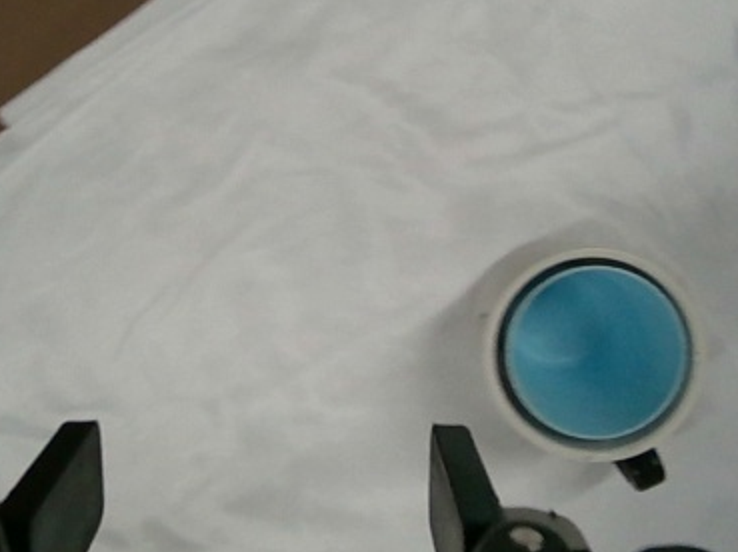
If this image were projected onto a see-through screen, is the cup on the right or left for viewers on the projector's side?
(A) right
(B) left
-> (A)
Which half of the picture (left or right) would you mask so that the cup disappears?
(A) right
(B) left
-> (A)
